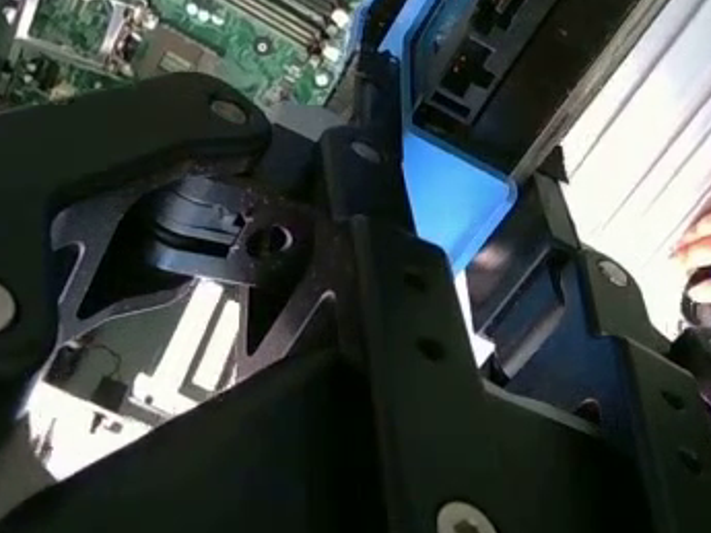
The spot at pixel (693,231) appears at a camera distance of 509 mm.
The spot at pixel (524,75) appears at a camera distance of 136 mm.
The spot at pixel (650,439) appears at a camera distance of 87 mm.
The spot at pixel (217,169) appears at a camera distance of 104 mm.
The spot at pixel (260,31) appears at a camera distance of 462 mm.
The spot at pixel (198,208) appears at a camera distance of 106 mm.
